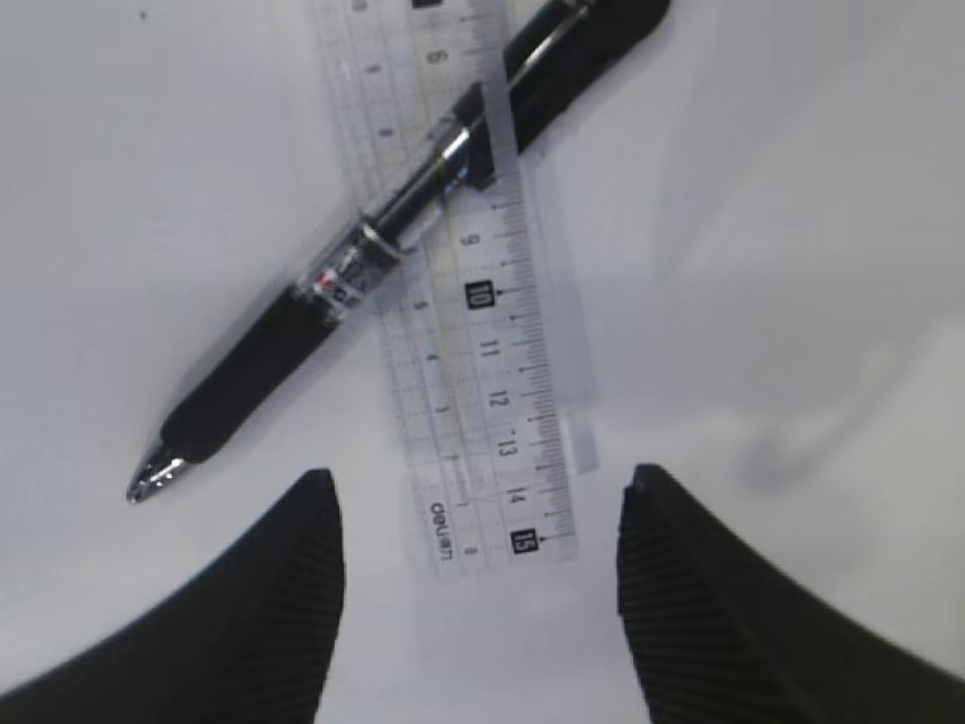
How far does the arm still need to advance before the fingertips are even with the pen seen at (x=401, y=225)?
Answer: 0.028 m.
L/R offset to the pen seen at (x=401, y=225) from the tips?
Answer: Left: 0.013 m.
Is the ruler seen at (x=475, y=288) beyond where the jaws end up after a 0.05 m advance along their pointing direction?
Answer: No.
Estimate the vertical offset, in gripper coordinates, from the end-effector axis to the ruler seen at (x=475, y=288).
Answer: Up: 0.023 m.
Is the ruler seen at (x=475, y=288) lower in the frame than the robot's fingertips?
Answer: No.
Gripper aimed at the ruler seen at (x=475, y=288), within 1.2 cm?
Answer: No.
